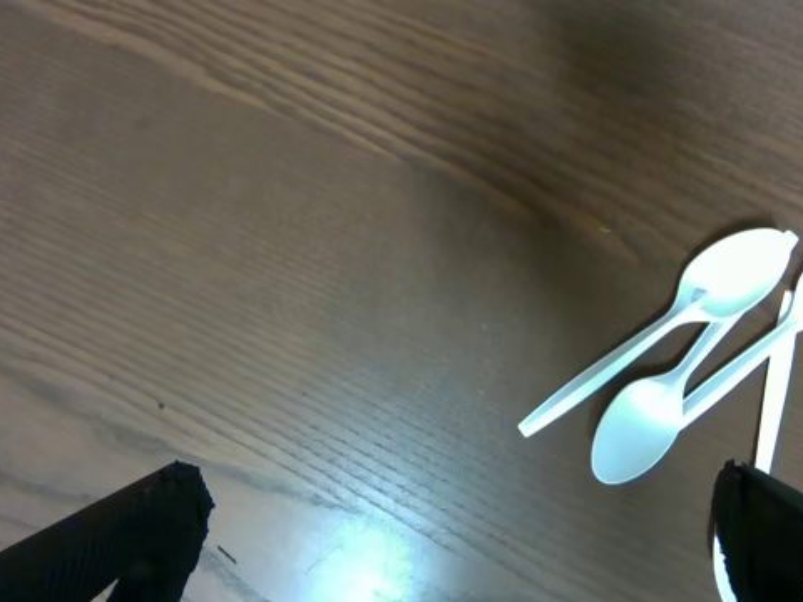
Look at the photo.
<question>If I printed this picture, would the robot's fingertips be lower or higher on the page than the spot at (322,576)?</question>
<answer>higher</answer>
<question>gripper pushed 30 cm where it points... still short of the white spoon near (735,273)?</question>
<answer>no</answer>
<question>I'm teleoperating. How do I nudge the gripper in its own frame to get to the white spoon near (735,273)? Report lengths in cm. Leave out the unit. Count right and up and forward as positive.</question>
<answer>15.0, -4.1, 19.5</answer>
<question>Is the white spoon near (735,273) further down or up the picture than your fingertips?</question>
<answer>up</answer>
